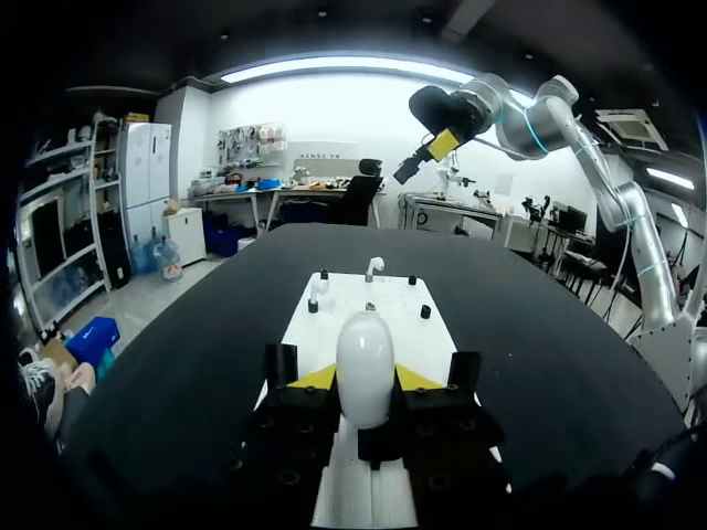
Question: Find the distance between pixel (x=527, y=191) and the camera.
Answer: I'd estimate 271 centimetres.

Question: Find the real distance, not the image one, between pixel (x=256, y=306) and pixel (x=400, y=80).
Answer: It comes to 353 centimetres.

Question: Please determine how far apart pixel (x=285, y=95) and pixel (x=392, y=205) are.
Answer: approx 228 centimetres

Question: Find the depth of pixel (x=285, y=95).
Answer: Looks like 238 centimetres.

